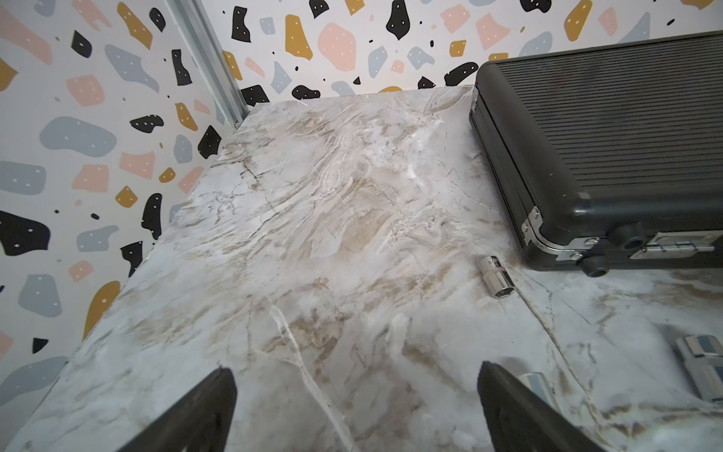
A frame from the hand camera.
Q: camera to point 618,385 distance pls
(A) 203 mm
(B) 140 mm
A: (B)
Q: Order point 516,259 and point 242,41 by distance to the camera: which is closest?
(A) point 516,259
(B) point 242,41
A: (A)
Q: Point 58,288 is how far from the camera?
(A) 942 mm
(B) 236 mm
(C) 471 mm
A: (B)
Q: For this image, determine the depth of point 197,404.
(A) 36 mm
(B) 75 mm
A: (B)
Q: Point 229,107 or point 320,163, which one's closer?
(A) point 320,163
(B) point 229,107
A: (A)
